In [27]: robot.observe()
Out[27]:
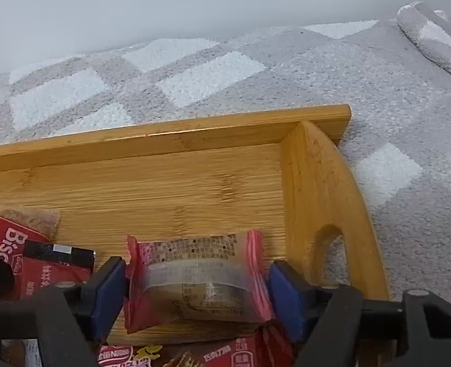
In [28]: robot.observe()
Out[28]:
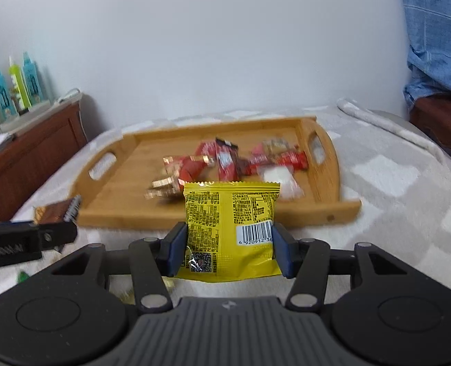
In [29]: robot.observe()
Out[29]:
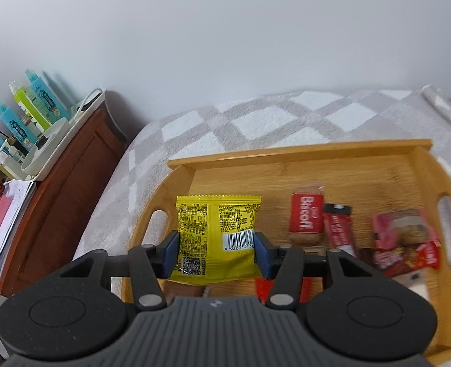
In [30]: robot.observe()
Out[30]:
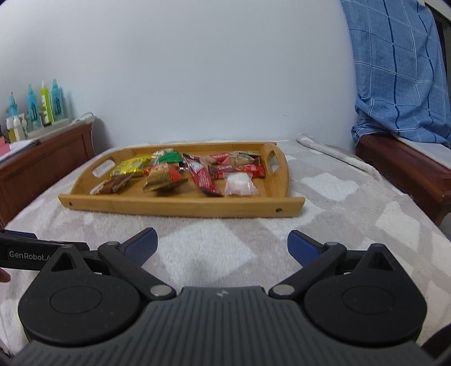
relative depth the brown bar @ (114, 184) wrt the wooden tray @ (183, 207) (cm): 5.2
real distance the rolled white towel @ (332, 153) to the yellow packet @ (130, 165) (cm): 45.8
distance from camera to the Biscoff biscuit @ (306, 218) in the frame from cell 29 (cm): 21.4
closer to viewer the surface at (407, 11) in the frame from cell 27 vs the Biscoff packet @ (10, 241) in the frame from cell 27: Biscoff packet @ (10, 241) in the frame from cell 27
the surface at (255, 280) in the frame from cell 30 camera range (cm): 17.7
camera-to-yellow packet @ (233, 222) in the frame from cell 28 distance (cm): 14.0
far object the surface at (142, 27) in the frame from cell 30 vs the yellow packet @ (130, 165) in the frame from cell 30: surface at (142, 27) in the frame from cell 30
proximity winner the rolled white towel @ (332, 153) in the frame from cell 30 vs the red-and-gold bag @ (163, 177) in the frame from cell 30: red-and-gold bag
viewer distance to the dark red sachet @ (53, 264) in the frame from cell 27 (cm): 18.0
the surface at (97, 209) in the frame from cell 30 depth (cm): 27.4
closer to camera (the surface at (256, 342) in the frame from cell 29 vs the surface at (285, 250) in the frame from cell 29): surface at (256, 342) in the frame from cell 29
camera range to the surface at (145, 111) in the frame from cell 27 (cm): 30.3
